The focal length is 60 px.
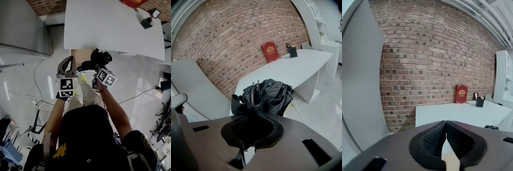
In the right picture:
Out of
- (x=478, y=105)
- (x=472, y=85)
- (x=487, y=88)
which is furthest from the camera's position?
(x=487, y=88)

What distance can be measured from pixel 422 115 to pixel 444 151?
1.227 feet

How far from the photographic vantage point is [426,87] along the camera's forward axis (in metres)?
0.777

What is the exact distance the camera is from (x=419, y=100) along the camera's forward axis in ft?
2.543

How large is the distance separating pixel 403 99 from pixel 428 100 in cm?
29.4

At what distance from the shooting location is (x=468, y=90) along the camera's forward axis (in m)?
0.903

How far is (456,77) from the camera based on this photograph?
0.838 meters

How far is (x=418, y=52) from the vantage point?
0.720 meters

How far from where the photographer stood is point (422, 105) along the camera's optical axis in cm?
78.8

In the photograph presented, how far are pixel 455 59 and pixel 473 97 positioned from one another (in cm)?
73.6

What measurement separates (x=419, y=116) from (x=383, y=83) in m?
0.530

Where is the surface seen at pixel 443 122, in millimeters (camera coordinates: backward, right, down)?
(-92, 24, 61)

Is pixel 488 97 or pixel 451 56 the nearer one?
pixel 451 56

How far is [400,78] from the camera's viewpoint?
28.19 inches

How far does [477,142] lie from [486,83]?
1508 millimetres

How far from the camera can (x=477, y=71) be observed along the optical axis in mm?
907

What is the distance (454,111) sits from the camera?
605 millimetres

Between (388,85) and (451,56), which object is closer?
(388,85)

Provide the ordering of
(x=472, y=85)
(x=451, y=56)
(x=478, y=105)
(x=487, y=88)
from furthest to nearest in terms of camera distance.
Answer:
1. (x=487, y=88)
2. (x=472, y=85)
3. (x=451, y=56)
4. (x=478, y=105)

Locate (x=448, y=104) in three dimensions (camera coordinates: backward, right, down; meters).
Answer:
(-0.798, 0.269, 0.259)

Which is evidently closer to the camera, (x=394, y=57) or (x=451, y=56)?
(x=394, y=57)

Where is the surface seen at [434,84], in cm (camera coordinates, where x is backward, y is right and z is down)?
(-79.2, 9.0, -1.4)

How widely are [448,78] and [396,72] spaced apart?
625mm
